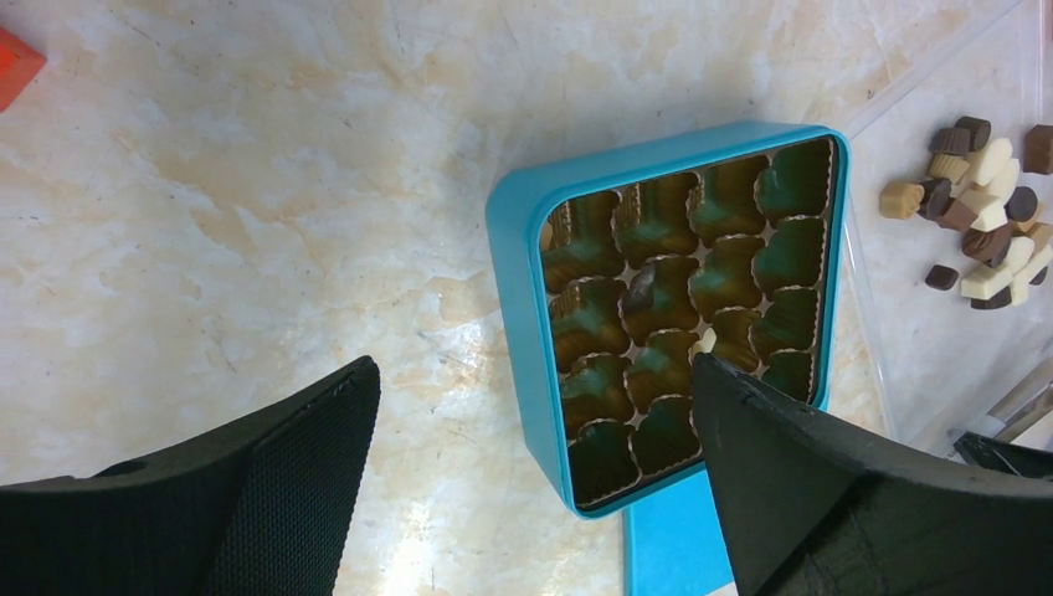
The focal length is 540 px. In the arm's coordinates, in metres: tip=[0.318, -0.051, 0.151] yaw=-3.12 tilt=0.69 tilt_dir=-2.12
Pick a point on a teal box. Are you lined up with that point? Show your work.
Teal box: at (535, 189)
Spot straight below the gripper: (425, 261)
Offset right in the picture ≈ 0.042 m
Offset up in the picture ≈ 0.038 m
Picture right, in the arm's axes = (cos(yaw), sin(yaw)) = (cos(-3.12), sin(-3.12)) = (-1.000, -0.022)
Picture up, in the arm's axes = (-sin(yaw), cos(yaw)) = (0.022, -1.000)
Move = offset right × picture right + offset up × picture up = 0.042 × (-1.000, -0.022) + 0.038 × (0.022, -1.000) = (-0.041, -0.039) m
Goal = tip + move = (0.318, -0.051) + (-0.041, -0.039) = (0.277, -0.090) m
Length of the move = √((-0.041)² + (-0.039)²) = 0.057 m
Lined up (within 0.02 m)? 0.057 ≥ 0.02, so no
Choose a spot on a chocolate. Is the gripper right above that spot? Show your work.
Chocolate: at (977, 127)
Spot straight below the gripper: (425, 261)
Offset right in the picture ≈ 0.391 m
Offset up in the picture ≈ 0.068 m
Picture right, in the arm's axes = (cos(yaw), sin(yaw)) = (cos(-3.12), sin(-3.12)) = (-1.000, -0.022)
Picture up, in the arm's axes = (-sin(yaw), cos(yaw)) = (0.022, -1.000)
Move = offset right × picture right + offset up × picture up = 0.391 × (-1.000, -0.022) + 0.068 × (0.022, -1.000) = (-0.390, -0.077) m
Goal = tip + move = (0.318, -0.051) + (-0.390, -0.077) = (-0.072, -0.128) m
Length of the move = √((-0.390)² + (-0.077)²) = 0.398 m
Lined up (within 0.02 m)? 0.398 ≥ 0.02, so no
